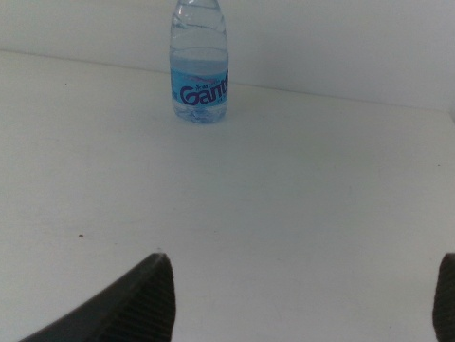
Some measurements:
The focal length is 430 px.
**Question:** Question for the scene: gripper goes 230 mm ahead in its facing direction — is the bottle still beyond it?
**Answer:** Yes

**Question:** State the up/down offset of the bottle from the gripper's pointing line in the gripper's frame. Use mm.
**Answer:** up by 43

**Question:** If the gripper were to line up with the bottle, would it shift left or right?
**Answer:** left

